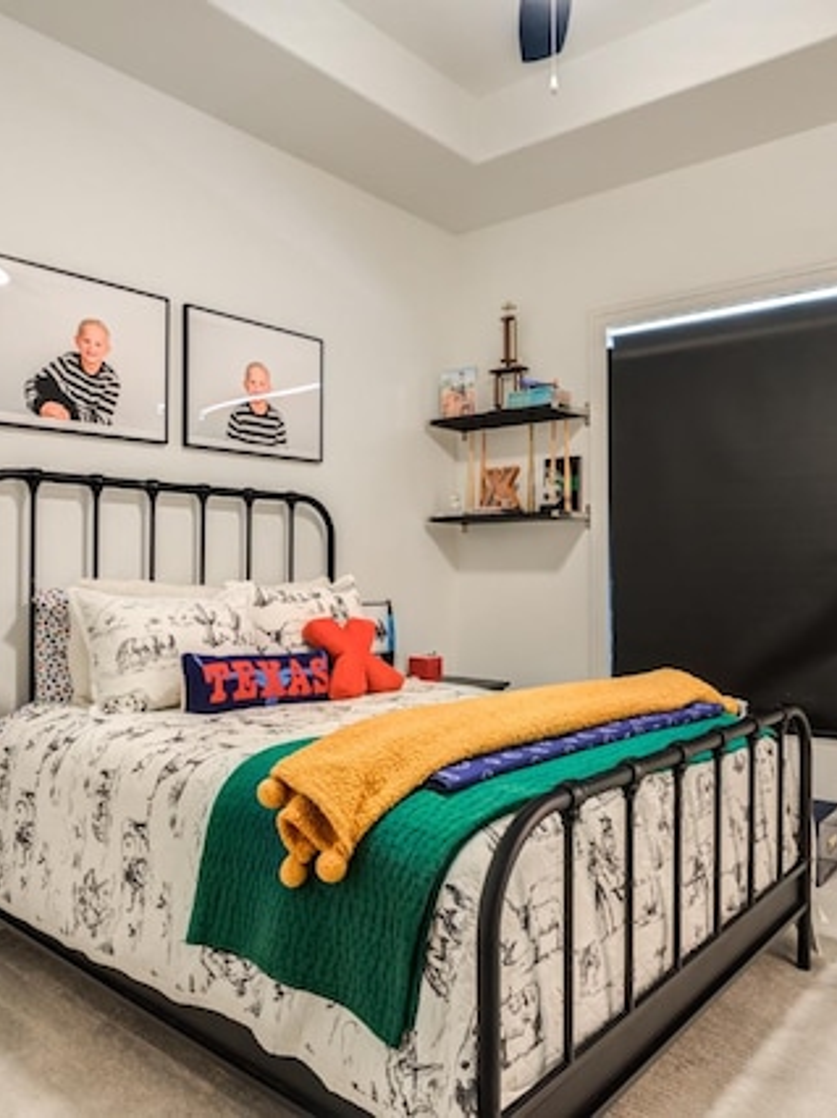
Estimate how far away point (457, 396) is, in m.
4.05
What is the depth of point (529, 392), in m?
3.79
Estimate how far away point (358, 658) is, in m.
2.66
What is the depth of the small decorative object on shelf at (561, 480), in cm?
386.3
